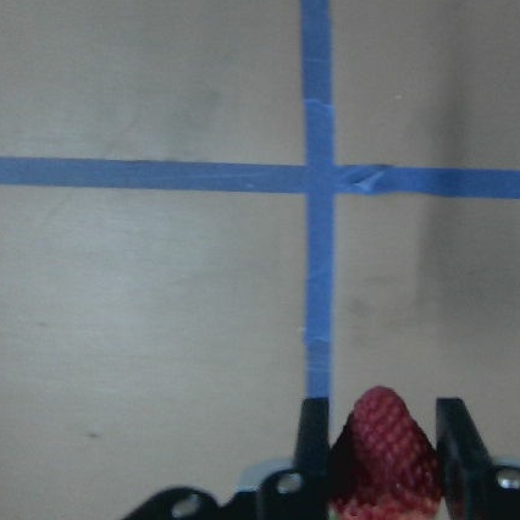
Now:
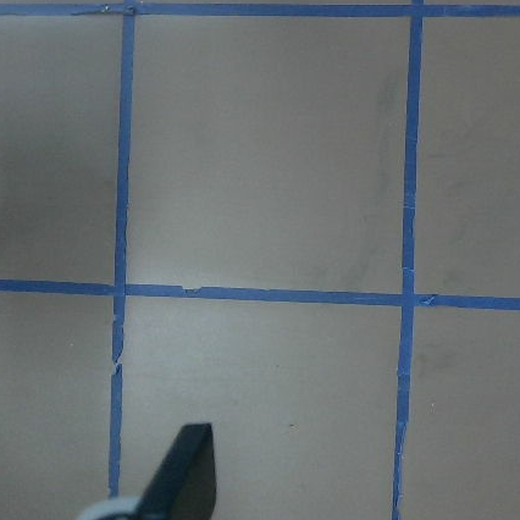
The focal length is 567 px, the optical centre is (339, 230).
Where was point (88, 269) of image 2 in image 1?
out of view
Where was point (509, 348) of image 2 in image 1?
out of view
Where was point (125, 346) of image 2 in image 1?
out of view
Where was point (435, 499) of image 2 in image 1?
out of view
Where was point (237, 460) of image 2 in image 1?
out of view
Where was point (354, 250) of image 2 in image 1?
[185, 57]
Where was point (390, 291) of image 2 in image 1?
[278, 158]
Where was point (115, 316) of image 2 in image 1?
out of view
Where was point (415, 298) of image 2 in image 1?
[339, 174]
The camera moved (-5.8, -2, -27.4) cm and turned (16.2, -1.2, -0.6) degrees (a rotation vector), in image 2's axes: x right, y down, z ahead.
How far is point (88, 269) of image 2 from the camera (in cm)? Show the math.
In image 1: out of view, so can't triangulate
Estimated depth ≈ 48.2 cm
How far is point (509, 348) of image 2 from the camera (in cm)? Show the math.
In image 1: out of view, so can't triangulate
Estimated depth ≈ 46.3 cm
